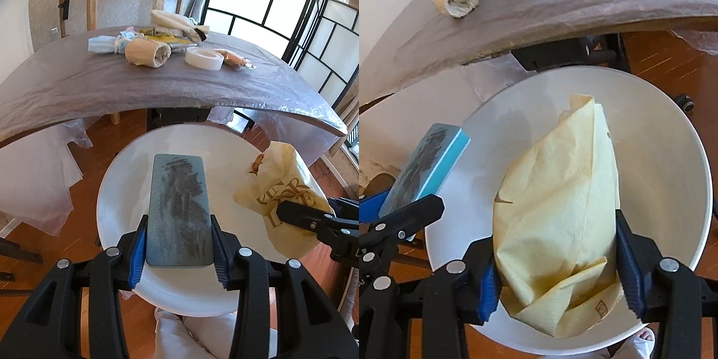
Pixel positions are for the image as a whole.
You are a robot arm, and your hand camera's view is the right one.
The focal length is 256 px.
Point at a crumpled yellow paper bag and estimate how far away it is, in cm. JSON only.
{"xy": [559, 210], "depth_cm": 8.9}
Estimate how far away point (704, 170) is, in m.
0.165
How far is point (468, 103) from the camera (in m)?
0.616
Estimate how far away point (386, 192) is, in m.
0.160
